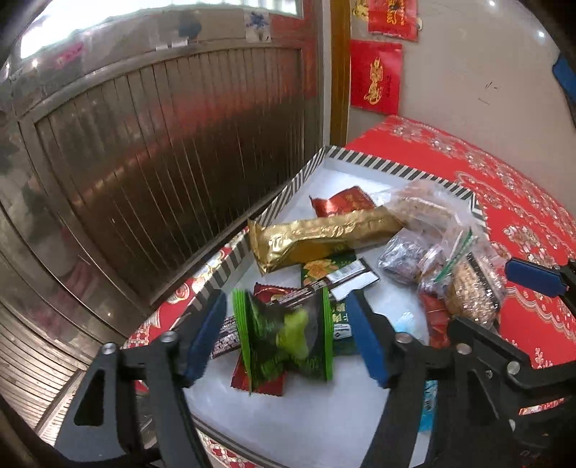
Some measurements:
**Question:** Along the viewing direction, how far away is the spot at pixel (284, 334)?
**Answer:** Around 4.4 inches.

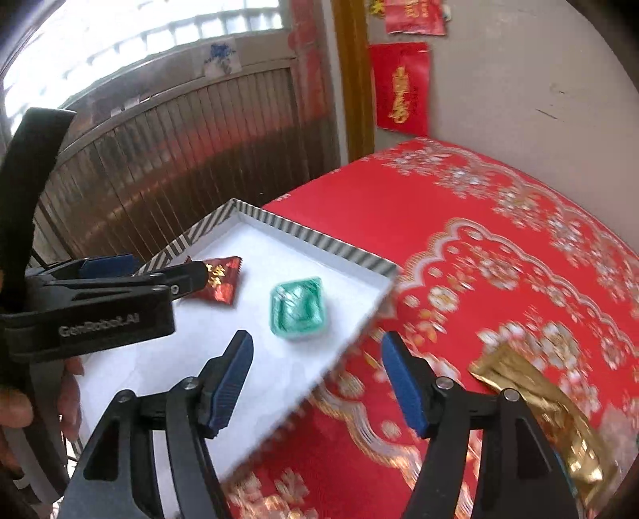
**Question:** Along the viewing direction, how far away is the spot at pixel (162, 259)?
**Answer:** Around 9.5 inches.

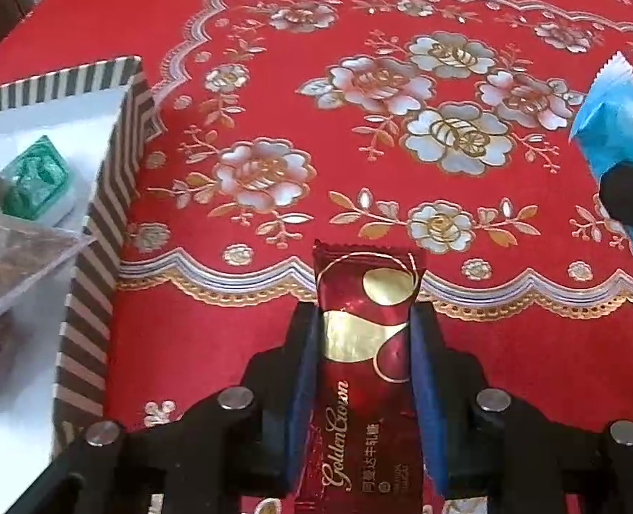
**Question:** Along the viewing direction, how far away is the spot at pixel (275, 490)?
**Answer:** Around 2.8 inches.

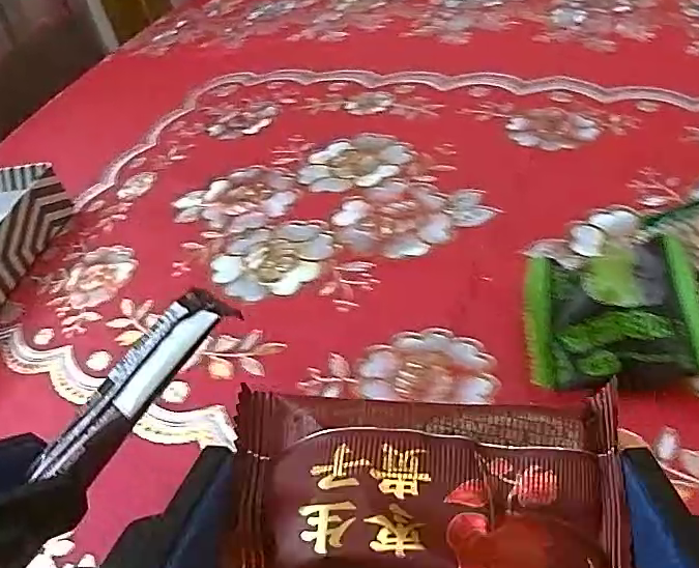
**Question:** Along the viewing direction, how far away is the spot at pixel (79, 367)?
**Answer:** Around 11.1 inches.

